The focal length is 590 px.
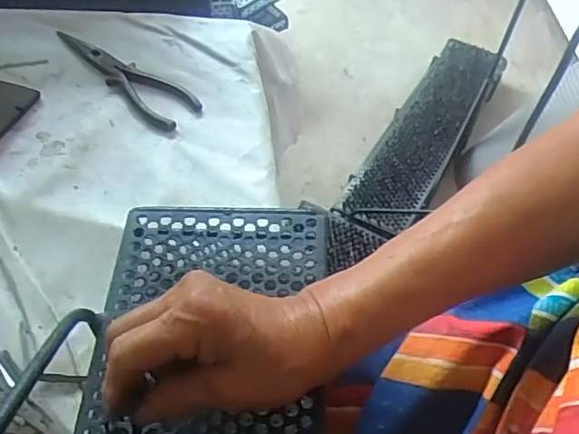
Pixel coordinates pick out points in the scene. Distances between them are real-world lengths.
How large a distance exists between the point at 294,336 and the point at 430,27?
4.867 feet

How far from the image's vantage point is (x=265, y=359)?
0.965 feet

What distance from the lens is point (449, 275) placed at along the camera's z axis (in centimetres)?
32.0

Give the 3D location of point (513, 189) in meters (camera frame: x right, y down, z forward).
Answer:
(0.121, -0.015, 0.321)

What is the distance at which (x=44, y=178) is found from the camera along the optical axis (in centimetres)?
53.2

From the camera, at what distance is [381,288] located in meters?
0.320

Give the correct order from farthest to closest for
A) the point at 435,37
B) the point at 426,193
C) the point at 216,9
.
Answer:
the point at 435,37 → the point at 426,193 → the point at 216,9

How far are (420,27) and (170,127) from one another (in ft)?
4.001

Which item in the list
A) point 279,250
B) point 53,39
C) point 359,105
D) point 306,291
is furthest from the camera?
point 359,105

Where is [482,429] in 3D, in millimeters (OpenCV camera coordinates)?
(124, 137, 382)

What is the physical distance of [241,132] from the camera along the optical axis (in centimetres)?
57.6

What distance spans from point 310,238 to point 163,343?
0.161 meters

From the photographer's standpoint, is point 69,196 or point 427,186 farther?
point 427,186

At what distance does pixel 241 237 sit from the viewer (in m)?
0.428

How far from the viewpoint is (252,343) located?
0.956 feet

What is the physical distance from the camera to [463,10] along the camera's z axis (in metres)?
1.645

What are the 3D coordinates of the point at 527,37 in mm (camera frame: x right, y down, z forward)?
(594, -447, 1483)

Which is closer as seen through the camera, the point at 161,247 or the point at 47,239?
the point at 161,247

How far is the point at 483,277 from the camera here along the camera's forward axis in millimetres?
322

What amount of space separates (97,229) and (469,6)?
4.771 ft

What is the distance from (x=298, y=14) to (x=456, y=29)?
1.432 ft

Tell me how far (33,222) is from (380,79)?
3.782 feet
